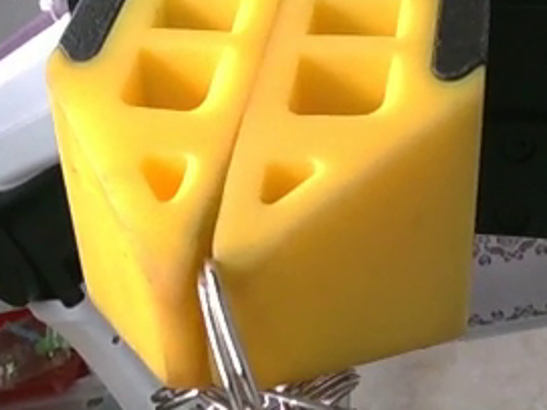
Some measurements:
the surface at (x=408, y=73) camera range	0.086 m.
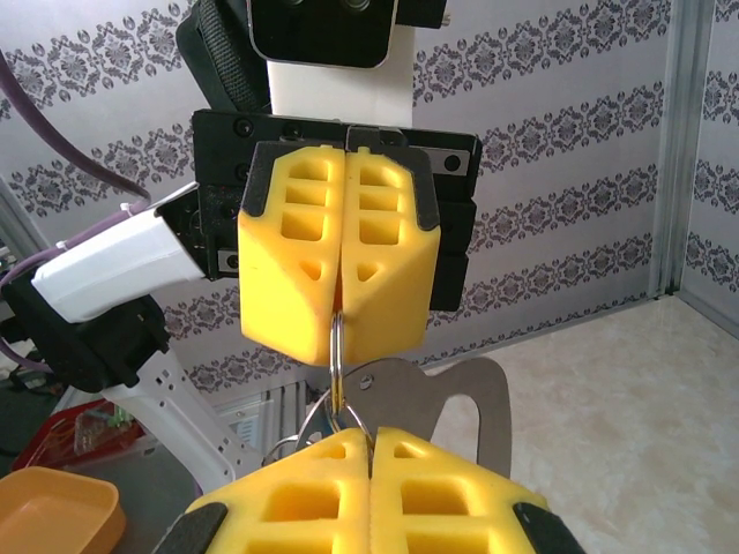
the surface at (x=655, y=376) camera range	0.689 m.
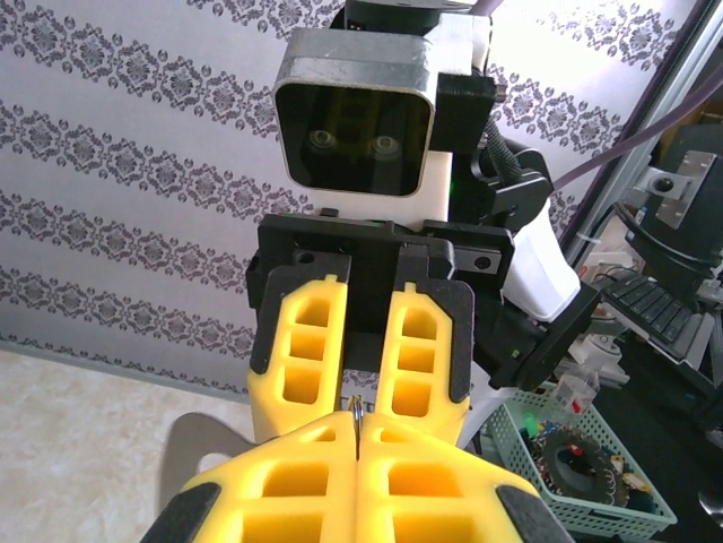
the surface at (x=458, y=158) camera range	0.248 m.
